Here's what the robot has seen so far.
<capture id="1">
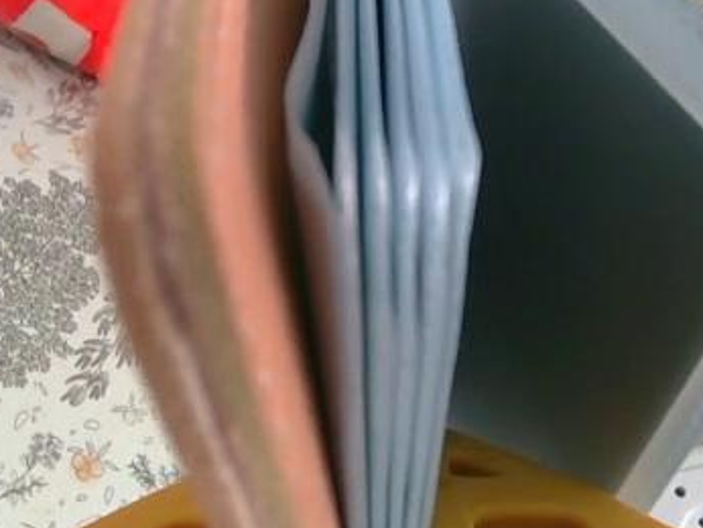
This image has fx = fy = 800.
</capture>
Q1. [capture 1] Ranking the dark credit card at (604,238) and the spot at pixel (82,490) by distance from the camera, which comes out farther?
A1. It's the spot at pixel (82,490).

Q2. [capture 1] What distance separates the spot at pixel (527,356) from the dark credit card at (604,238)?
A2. Roughly 1.8 centimeters in a straight line.

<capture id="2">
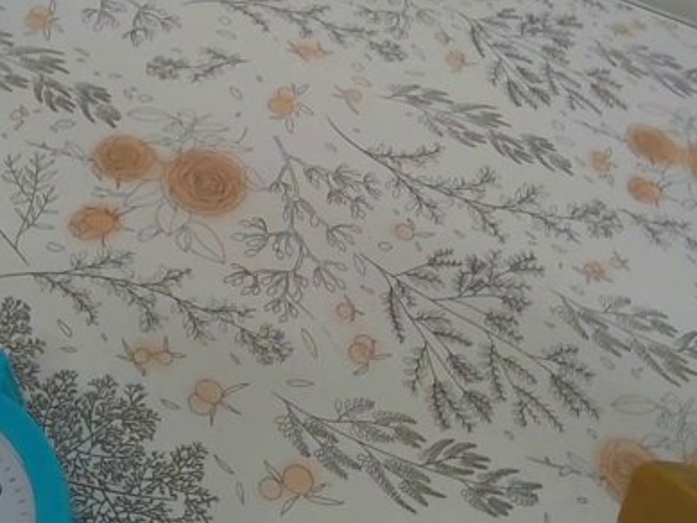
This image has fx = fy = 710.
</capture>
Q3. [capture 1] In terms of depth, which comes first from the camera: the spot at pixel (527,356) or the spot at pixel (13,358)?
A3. The spot at pixel (527,356) is in front.

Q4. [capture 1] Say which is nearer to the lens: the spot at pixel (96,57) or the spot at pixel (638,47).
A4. Closer: the spot at pixel (638,47)

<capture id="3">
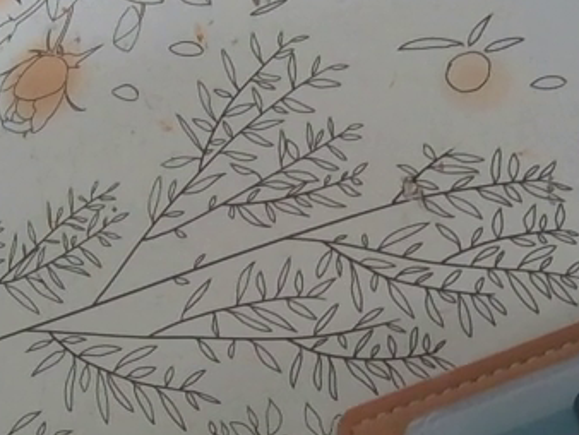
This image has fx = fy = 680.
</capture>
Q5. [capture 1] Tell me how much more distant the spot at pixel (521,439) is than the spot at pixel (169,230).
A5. The spot at pixel (521,439) is farther by 4.7 centimeters.

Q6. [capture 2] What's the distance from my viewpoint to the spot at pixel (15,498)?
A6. Approximately 21.4 centimeters.

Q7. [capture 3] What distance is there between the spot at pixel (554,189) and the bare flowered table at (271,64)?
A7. Around 6.0 centimeters, point to point.

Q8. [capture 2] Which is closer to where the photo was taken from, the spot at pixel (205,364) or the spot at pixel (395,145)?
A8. The closer one is the spot at pixel (205,364).

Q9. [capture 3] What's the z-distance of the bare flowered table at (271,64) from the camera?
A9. Close to 13.9 centimeters.

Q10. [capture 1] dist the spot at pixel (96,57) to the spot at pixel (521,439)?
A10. Close to 50.1 centimeters.

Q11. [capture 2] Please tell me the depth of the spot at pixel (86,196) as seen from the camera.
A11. 30.9 centimeters or so.

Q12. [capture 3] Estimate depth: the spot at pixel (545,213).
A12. Roughly 12.0 centimeters.

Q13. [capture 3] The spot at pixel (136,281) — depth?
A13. 13.5 centimeters from the camera.

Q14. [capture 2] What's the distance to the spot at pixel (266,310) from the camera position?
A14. 30.3 centimeters or so.

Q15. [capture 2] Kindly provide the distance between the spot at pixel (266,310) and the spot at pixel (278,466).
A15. Best guess: 6.7 centimeters.

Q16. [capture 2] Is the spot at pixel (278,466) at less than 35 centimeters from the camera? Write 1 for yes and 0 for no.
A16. 1

